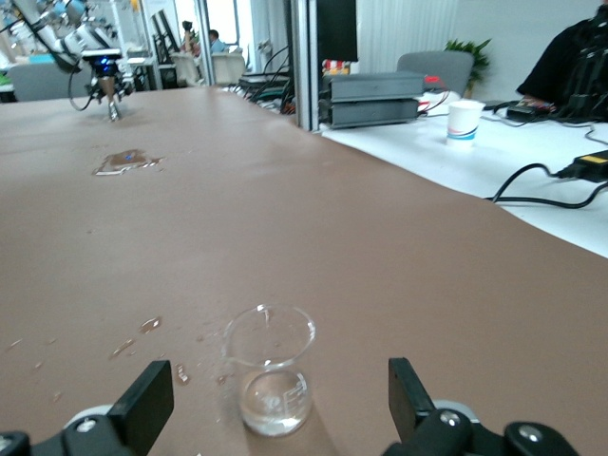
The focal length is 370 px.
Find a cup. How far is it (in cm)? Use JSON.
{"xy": [269, 339], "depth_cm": 28.1}
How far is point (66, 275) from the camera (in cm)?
36.7
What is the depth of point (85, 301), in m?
0.330
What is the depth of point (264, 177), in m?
0.605
